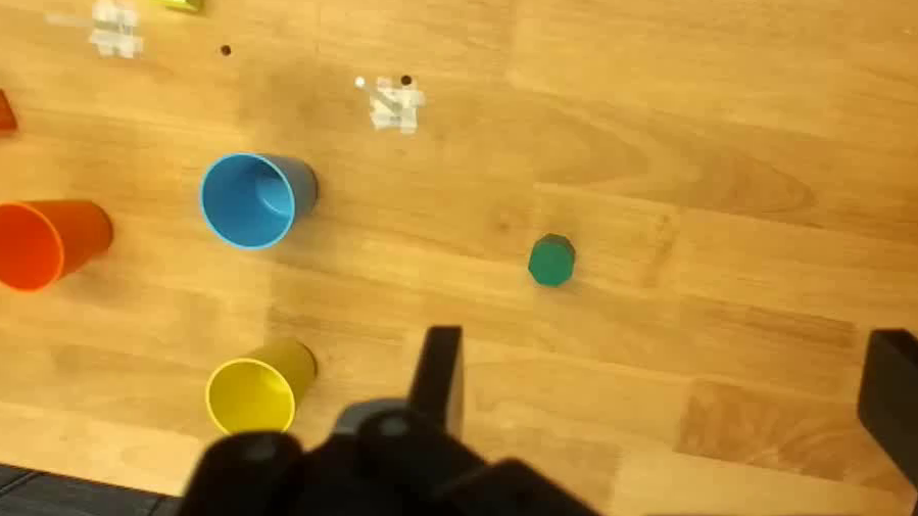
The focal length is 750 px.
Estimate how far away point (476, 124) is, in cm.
64.7
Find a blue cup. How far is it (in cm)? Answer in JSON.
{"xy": [256, 201], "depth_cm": 66.9}
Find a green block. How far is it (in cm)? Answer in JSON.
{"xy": [550, 262], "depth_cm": 63.3}
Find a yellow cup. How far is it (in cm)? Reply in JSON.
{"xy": [261, 392], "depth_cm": 70.8}
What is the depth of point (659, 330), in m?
0.680
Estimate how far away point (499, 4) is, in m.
0.621
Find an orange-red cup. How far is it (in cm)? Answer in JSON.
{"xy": [36, 242], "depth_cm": 67.3}
